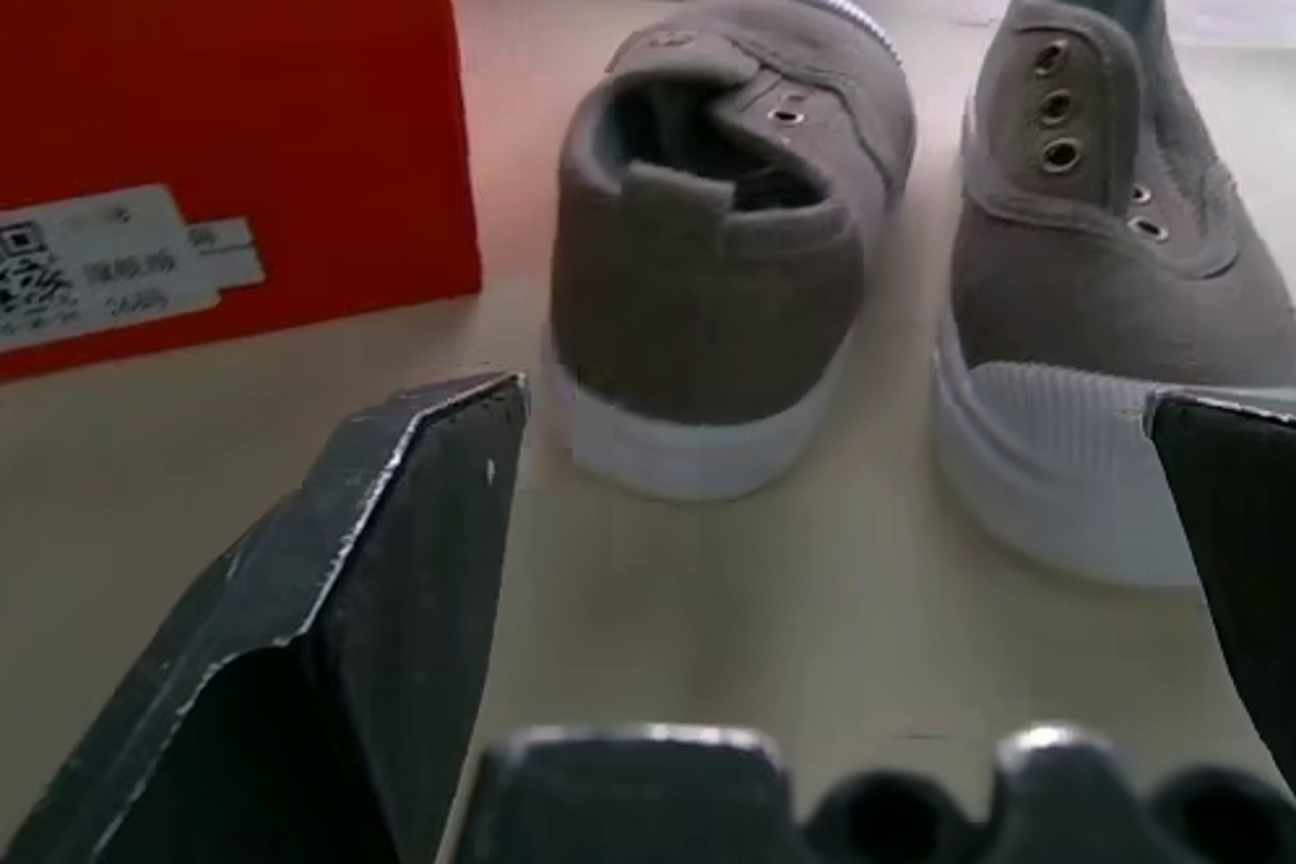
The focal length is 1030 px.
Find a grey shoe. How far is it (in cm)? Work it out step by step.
Location: (1120, 279)
Endpoints: (961, 221), (1271, 260)
Span in pixels = √((1271 − 961)² + (260 − 221)²) = 312 px
Real span ≈ 5.8 cm
Distance from the camera = focal length × real span / span in pixels = 1030 × 5.8 / 312 = 19.1 cm
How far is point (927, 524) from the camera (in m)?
0.185
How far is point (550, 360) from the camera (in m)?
0.195
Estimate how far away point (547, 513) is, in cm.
18.0
